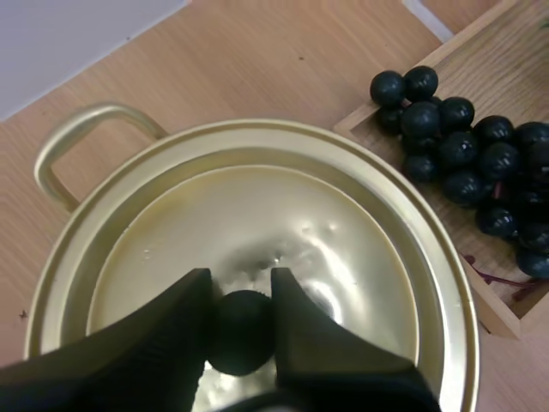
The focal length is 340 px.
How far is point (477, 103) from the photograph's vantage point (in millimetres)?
232

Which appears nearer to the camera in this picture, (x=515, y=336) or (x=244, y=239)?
(x=244, y=239)

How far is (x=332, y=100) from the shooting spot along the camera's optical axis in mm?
239

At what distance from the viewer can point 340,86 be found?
0.241 metres

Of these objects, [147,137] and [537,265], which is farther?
[147,137]

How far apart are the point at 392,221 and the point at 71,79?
0.235 meters

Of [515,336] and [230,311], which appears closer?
[230,311]

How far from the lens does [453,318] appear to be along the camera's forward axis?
0.135 m

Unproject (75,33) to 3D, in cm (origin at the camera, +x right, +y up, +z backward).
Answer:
(-15.0, 12.5, -24.1)

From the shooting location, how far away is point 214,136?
0.483ft

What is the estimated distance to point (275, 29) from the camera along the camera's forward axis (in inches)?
9.80

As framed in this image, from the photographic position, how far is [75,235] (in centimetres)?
13.7

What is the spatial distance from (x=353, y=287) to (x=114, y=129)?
18.9 cm

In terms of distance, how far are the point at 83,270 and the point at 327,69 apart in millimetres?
202

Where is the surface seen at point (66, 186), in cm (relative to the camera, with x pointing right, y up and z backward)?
(-14.1, 1.2, -21.7)

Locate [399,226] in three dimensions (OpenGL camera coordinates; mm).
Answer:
(52, -9, -145)

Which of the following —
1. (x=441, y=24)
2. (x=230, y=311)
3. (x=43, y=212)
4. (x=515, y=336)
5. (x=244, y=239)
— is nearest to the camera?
(x=230, y=311)

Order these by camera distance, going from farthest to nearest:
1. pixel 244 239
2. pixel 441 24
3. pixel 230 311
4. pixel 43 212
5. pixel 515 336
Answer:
pixel 441 24 > pixel 43 212 > pixel 515 336 > pixel 244 239 > pixel 230 311

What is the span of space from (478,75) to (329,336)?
0.244 m

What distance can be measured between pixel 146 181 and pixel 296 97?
0.440 ft

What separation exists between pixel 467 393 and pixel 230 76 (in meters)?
0.227

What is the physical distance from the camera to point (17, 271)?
0.670 ft

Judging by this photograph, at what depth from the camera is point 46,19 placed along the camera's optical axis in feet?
0.798
